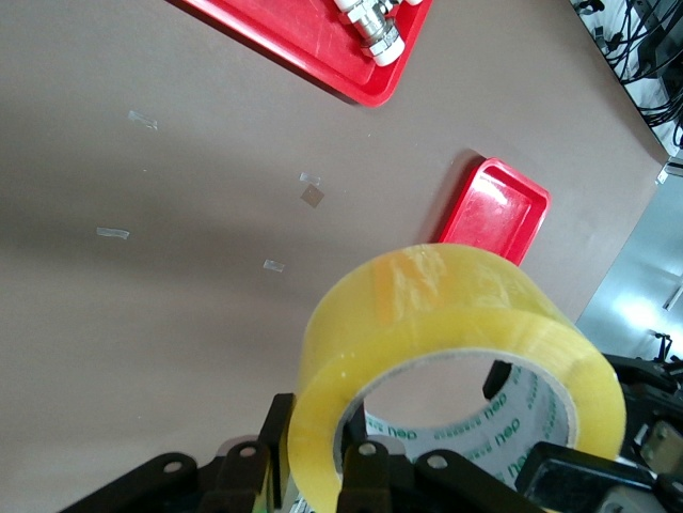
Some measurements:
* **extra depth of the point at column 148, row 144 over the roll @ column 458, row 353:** 318 millimeters
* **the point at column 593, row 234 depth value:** 1109 millimeters
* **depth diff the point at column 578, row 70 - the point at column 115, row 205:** 333 millimeters
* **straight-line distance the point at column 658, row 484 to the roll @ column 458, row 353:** 93 millimeters
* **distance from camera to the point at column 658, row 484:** 143 millimeters
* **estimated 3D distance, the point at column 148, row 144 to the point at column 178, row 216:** 88 millimeters
